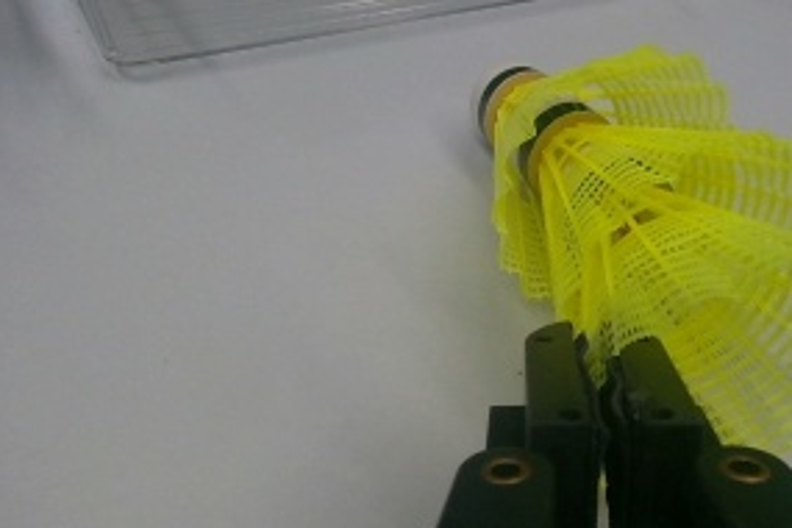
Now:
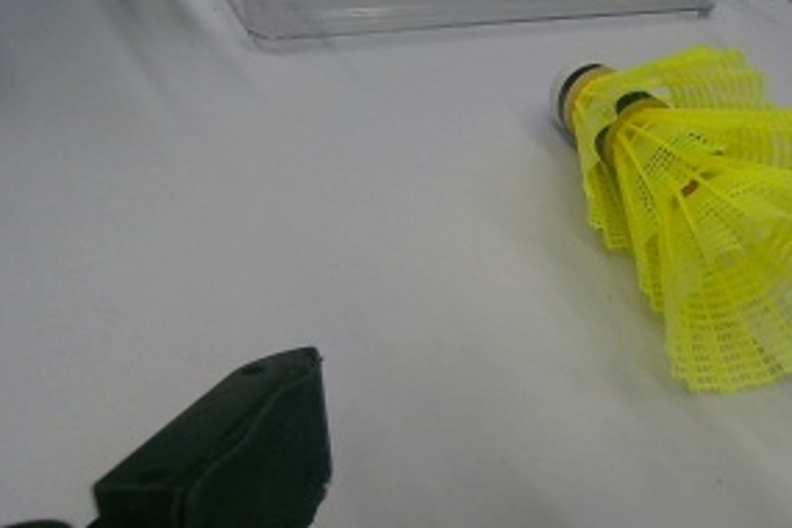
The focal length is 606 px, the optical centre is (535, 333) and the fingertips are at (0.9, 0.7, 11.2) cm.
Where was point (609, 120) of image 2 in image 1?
[529, 138]
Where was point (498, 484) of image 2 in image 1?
out of view
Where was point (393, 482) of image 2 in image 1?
out of view
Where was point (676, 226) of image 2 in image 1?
[597, 284]
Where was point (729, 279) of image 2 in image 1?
[672, 347]
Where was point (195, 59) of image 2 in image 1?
[41, 97]
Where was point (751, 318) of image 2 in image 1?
[707, 393]
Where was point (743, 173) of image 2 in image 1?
[686, 219]
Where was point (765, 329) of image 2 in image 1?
[721, 409]
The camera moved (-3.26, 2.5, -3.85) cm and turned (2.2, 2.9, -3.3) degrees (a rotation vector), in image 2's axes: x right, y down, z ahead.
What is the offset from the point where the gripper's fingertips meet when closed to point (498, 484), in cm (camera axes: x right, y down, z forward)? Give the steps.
Same point in image 1: out of view, so can't triangulate
Estimated depth ≈ 13.5 cm
Right of the camera = (x - centre x) * depth / focal length = (498 - 535) * 13.5 / 606 = -0.8 cm
Down from the camera = (y - centre y) * depth / focal length = (484 - 333) * 13.5 / 606 = 3.4 cm
From the fingertips = (right, down, depth) - fingertips = (-0.8, 3.4, 13.5) - (0.9, 0.7, 11.2) = (-1.7, 2.7, 2.3) cm
If I closed now, would that point be between the fingertips? no
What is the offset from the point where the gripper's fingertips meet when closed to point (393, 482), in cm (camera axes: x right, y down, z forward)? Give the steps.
Same point in image 1: out of view, so can't triangulate
Estimated depth ≈ 13.1 cm
Right of the camera = (x - centre x) * depth / focal length = (393 - 535) * 13.1 / 606 = -3.1 cm
Down from the camera = (y - centre y) * depth / focal length = (482 - 333) * 13.1 / 606 = 3.2 cm
From the fingertips = (right, down, depth) - fingertips = (-3.1, 3.2, 13.1) - (0.9, 0.7, 11.2) = (-4.0, 2.5, 1.9) cm
If I closed now, would that point be between the fingertips? no
